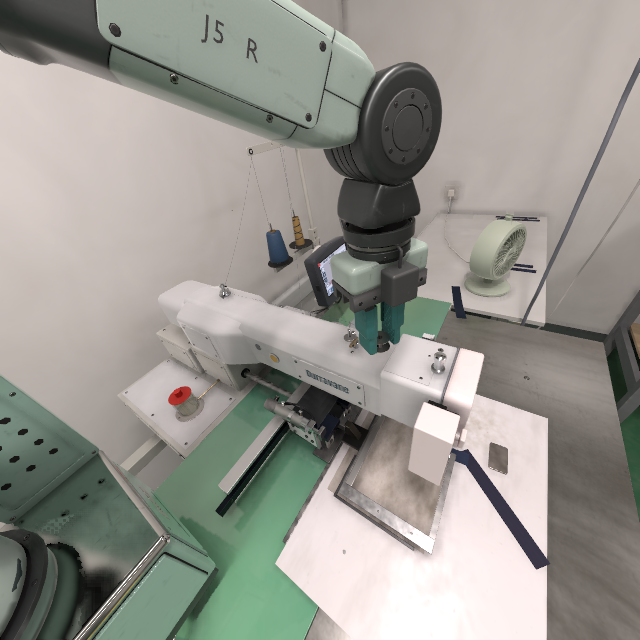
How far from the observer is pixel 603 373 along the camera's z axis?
2.106 ft

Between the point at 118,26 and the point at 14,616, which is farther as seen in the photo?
the point at 14,616

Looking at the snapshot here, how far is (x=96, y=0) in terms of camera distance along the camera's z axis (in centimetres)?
10.8

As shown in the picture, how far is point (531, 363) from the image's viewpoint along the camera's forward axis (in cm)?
69.4

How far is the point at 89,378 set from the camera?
0.873 metres

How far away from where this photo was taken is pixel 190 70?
0.424ft

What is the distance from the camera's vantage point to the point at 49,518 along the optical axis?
33.3cm

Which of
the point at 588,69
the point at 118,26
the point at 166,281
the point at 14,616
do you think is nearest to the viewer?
the point at 118,26

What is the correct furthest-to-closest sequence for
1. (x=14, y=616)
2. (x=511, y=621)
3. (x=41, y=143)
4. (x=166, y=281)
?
(x=166, y=281), (x=41, y=143), (x=511, y=621), (x=14, y=616)

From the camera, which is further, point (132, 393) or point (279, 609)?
point (132, 393)

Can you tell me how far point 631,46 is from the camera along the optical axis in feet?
3.362

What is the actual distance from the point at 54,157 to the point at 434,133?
97.8cm

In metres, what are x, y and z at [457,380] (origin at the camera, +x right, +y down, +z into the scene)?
(0.198, 0.087, 0.373)

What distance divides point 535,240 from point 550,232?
381 mm

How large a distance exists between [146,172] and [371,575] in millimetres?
1207

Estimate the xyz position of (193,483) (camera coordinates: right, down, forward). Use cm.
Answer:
(-28.0, 36.2, 57.5)

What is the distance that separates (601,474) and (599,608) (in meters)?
0.213

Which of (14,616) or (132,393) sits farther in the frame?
(132,393)

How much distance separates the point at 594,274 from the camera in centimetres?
148.5

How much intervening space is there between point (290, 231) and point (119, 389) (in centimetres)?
111.0

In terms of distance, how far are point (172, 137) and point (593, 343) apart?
4.798ft

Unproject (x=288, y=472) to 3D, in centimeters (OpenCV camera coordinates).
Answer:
(-6.9, 33.2, 56.4)

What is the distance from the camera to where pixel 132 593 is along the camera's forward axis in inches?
11.09
